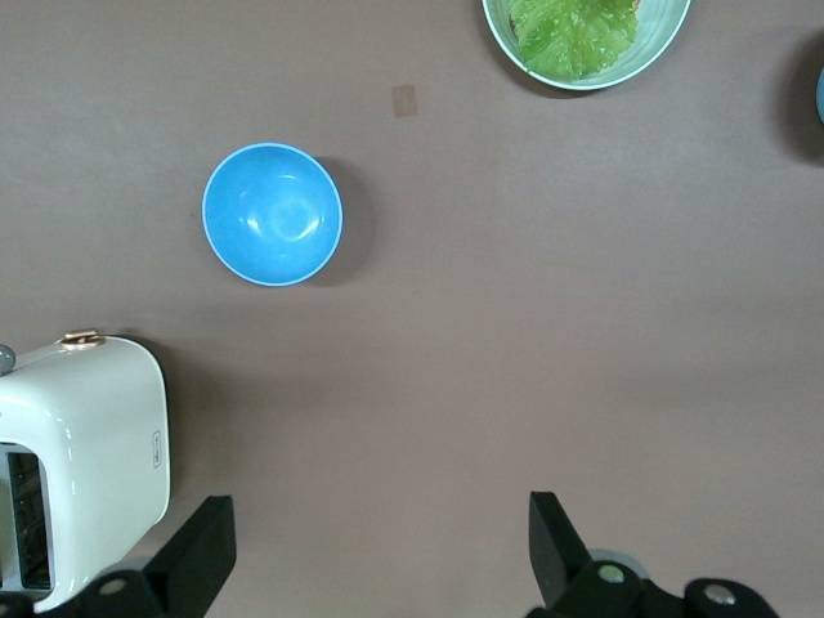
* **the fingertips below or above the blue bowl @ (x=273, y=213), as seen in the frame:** Below.
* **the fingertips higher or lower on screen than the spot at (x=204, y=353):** Lower.
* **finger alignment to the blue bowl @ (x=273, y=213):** Left 140 mm, then up 137 mm.
